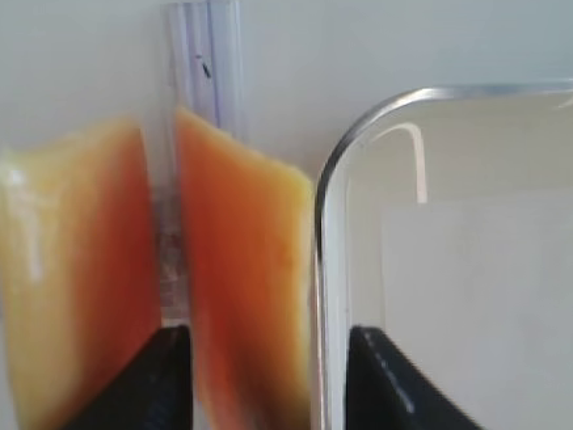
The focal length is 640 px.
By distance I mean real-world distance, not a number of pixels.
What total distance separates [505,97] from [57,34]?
4.79 inches

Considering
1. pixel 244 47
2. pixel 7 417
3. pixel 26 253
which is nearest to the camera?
pixel 26 253

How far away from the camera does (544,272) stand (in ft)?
0.637

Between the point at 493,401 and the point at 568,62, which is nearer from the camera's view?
the point at 568,62

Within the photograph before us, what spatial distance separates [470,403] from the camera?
20.6 cm

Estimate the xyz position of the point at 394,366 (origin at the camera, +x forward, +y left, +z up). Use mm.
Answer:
(100, -17, -23)

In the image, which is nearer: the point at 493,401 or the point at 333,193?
the point at 333,193

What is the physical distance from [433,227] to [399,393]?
0.338ft

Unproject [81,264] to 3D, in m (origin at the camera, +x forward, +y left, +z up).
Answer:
(0.098, 0.032, -0.008)

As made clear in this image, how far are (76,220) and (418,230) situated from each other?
116 mm

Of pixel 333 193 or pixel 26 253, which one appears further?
pixel 333 193

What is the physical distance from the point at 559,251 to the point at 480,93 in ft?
0.176

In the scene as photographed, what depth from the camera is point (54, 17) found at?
166mm

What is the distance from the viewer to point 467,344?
200 millimetres

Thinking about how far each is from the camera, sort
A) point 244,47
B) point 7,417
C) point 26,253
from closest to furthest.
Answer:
point 26,253 → point 244,47 → point 7,417

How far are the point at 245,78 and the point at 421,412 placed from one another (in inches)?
4.33

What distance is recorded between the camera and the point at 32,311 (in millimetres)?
85

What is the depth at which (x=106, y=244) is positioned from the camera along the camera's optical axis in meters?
0.116

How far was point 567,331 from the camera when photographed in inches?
7.88

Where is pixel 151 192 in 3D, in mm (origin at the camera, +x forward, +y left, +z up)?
(177, 37, 6)

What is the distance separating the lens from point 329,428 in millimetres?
199

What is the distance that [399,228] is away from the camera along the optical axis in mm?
189

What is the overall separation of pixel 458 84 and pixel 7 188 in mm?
130
